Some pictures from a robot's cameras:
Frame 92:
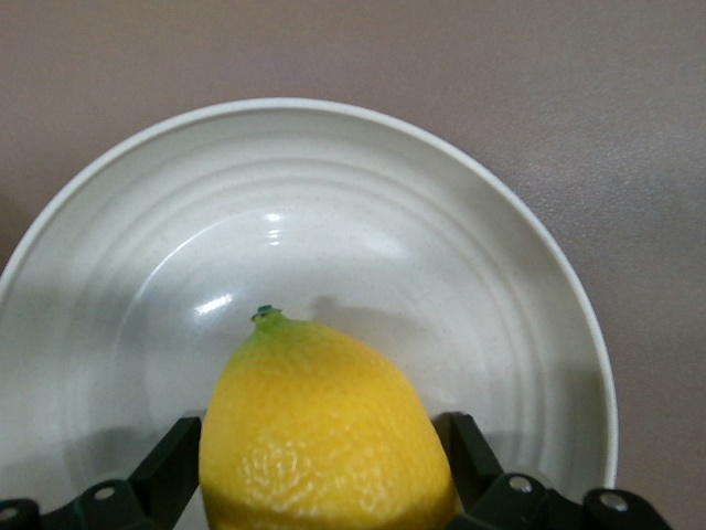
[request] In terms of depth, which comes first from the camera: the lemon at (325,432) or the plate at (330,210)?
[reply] The lemon
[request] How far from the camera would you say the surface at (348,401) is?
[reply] 10 cm
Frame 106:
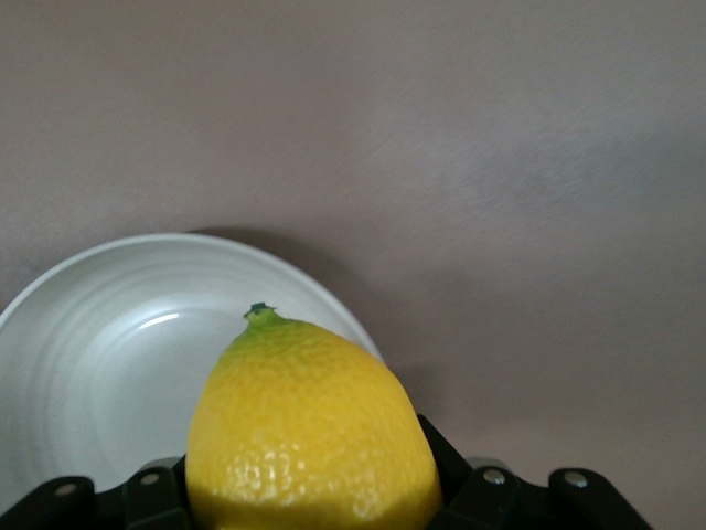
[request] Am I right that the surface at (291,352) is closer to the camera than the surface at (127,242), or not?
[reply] Yes
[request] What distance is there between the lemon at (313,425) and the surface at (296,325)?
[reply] 4 cm
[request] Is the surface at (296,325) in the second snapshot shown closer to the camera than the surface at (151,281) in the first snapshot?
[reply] Yes
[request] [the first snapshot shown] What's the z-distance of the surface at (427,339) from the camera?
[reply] 14 cm
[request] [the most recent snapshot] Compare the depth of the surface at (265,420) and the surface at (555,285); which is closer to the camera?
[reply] The surface at (265,420)
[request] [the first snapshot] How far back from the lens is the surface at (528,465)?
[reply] 13 cm
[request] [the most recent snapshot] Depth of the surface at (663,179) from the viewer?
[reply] 20 cm
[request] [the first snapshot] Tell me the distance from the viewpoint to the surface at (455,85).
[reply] 15 cm
